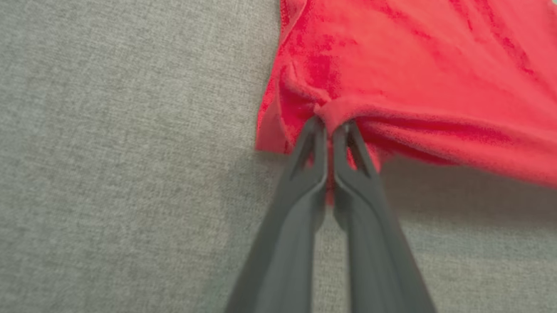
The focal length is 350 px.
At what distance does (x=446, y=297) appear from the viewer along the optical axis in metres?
0.156

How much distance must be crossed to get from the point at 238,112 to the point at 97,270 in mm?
75

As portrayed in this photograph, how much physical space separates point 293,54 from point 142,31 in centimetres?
6.7

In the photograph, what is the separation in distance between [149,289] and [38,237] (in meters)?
0.037

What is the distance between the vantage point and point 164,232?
129 mm

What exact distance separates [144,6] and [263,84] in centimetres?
6.4

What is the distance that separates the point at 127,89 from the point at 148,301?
76 mm

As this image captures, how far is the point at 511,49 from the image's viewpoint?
0.776 ft

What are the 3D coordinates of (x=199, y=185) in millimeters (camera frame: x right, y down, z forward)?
(-29, 11, 137)

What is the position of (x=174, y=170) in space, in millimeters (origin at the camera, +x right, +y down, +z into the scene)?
(-38, 5, 136)

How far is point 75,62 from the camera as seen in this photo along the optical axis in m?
0.138

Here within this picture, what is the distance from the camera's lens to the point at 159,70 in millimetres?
148

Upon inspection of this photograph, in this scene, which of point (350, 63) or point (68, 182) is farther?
point (350, 63)

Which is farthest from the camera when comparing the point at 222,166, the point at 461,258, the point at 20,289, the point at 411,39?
the point at 411,39

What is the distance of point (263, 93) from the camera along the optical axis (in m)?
0.160

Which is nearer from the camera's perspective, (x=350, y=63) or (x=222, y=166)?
(x=222, y=166)

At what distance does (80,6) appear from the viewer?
0.483ft

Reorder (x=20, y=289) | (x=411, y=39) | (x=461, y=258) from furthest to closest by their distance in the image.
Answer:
(x=411, y=39)
(x=461, y=258)
(x=20, y=289)

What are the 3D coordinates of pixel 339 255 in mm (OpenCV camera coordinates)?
(25, 41, 148)

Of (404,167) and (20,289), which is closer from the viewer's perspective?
(20,289)

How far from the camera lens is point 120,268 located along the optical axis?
0.401 feet

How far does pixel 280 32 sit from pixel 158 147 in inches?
3.35

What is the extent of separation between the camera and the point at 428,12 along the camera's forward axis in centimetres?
21.3
